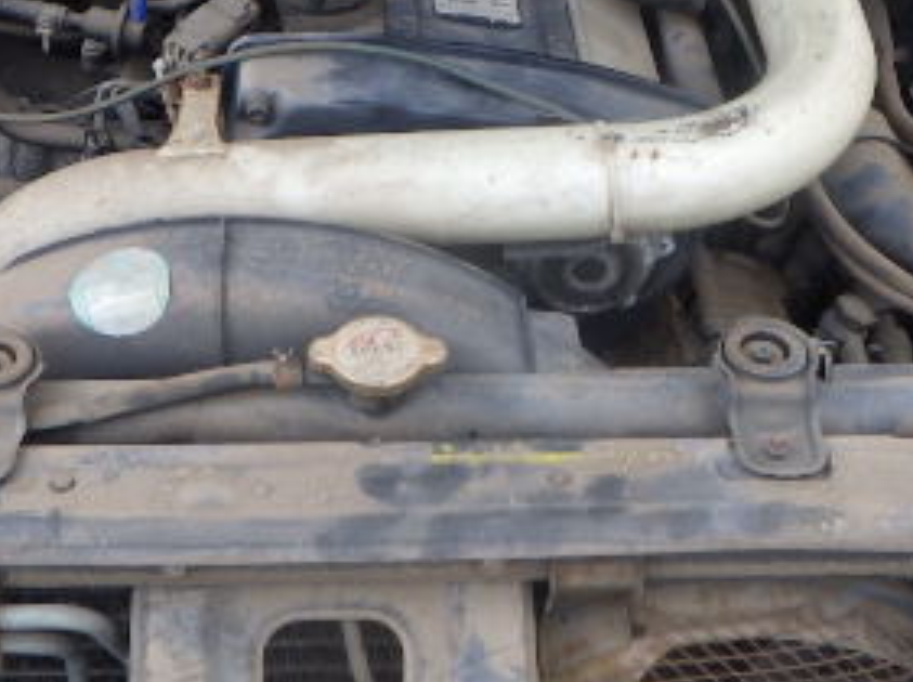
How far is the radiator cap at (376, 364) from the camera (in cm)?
89.5
